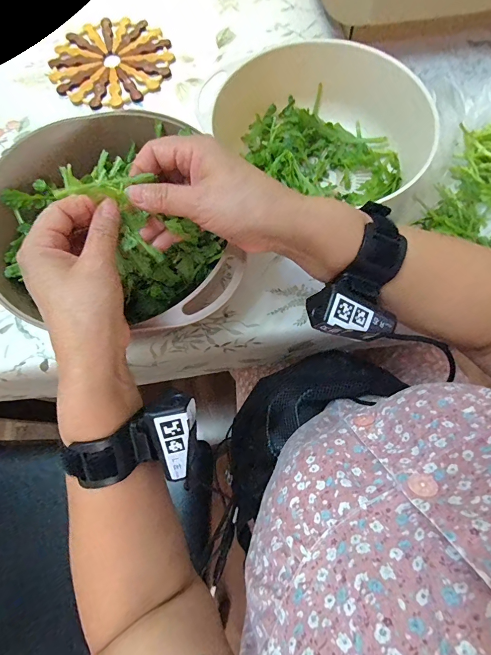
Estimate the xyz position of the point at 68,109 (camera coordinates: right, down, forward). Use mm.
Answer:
(-264, -324, 510)

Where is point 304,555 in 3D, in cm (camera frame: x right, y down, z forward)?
(3.6, 13.7, 20.6)

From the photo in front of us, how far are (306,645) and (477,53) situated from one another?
0.753m

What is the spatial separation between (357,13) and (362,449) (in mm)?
591

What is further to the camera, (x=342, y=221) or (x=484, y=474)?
(x=342, y=221)

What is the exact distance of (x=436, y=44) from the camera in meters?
0.528

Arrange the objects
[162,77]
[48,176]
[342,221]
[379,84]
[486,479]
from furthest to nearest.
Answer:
[162,77]
[379,84]
[48,176]
[342,221]
[486,479]

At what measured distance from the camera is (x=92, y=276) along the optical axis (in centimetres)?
22.4

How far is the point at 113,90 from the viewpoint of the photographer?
0.518 meters

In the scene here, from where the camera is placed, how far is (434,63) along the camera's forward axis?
1.717 ft

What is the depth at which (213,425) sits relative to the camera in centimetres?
108.6

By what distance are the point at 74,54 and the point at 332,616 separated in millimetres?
752

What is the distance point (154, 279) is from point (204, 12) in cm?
54.4

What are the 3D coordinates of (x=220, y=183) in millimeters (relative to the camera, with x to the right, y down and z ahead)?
(-17, -98, 235)

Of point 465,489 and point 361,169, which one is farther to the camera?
point 361,169

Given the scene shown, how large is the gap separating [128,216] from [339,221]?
160 mm

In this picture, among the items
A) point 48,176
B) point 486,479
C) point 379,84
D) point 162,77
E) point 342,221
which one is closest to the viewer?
point 486,479

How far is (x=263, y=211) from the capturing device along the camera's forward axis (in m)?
0.236

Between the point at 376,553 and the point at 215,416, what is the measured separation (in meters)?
0.932

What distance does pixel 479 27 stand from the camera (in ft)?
1.703

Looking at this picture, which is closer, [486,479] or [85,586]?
[486,479]

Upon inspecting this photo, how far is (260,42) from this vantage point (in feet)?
1.826

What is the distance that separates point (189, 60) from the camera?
54.2 cm
